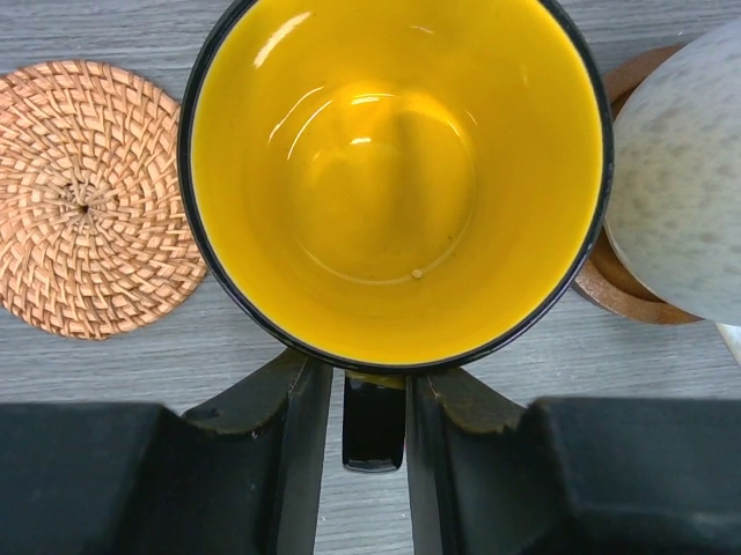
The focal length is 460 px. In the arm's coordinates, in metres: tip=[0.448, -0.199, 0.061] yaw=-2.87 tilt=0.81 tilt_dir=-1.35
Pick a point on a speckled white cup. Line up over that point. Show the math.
Speckled white cup: at (673, 224)
Spot straight below the gripper: (363, 330)
Gap right in the image: about 0.083 m
Gap up in the image: about 0.034 m
Image right, in the arm's axes = (cos(yaw), sin(yaw)) = (cos(-2.87), sin(-2.87)) = (-0.963, -0.268)
Image up, in the arm's axes = (-sin(yaw), cos(yaw)) = (0.268, -0.963)
Move = gap right * image right + gap up * image up = 0.083 * (-0.963, -0.268) + 0.034 * (0.268, -0.963) = (-0.071, -0.055) m
Target = tip + move = (0.448, -0.199) + (-0.071, -0.055) = (0.377, -0.254) m
Length of the move = sqrt((-0.071)^2 + (-0.055)^2) = 0.090 m
Lined up before moving (within 0.02 m)? 0.090 >= 0.02, so no
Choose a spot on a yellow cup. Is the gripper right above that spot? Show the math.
Yellow cup: at (395, 162)
Spot straight below the gripper: (363, 330)
Gap right in the image: about 0.008 m
Gap up in the image: about 0.053 m
Image right, in the arm's axes = (cos(yaw), sin(yaw)) = (cos(-2.87), sin(-2.87)) = (-0.963, -0.268)
Image up, in the arm's axes = (-sin(yaw), cos(yaw)) = (0.268, -0.963)
Move = gap right * image right + gap up * image up = 0.008 * (-0.963, -0.268) + 0.053 * (0.268, -0.963) = (0.006, -0.053) m
Target = tip + move = (0.448, -0.199) + (0.006, -0.053) = (0.454, -0.252) m
Length of the move = sqrt(0.006^2 + (-0.053)^2) = 0.053 m
Lined up (within 0.02 m)? 0.053 >= 0.02, so no
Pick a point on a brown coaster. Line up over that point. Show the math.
Brown coaster: at (603, 280)
Spot straight below the gripper: (363, 330)
Gap right in the image: about 0.096 m
Gap up in the image: about 0.015 m
Image right, in the arm's axes = (cos(yaw), sin(yaw)) = (cos(-2.87), sin(-2.87)) = (-0.963, -0.268)
Image up, in the arm's axes = (-sin(yaw), cos(yaw)) = (0.268, -0.963)
Move = gap right * image right + gap up * image up = 0.096 * (-0.963, -0.268) + 0.015 * (0.268, -0.963) = (-0.088, -0.040) m
Target = tip + move = (0.448, -0.199) + (-0.088, -0.040) = (0.360, -0.239) m
Length of the move = sqrt((-0.088)^2 + (-0.040)^2) = 0.097 m
Lined up before moving (within 0.02 m)? 0.097 >= 0.02, so no
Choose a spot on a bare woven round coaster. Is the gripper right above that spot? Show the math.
Bare woven round coaster: at (98, 251)
Spot straight below the gripper: (363, 330)
Gap right in the image: about -0.103 m
Gap up in the image: about 0.025 m
Image right, in the arm's axes = (cos(yaw), sin(yaw)) = (cos(-2.87), sin(-2.87)) = (-0.963, -0.268)
Image up, in the arm's axes = (-sin(yaw), cos(yaw)) = (0.268, -0.963)
Move = gap right * image right + gap up * image up = -0.103 * (-0.963, -0.268) + 0.025 * (0.268, -0.963) = (0.106, 0.004) m
Target = tip + move = (0.448, -0.199) + (0.106, 0.004) = (0.554, -0.195) m
Length of the move = sqrt(0.106^2 + 0.004^2) = 0.106 m
Lined up (within 0.02 m)? 0.106 >= 0.02, so no
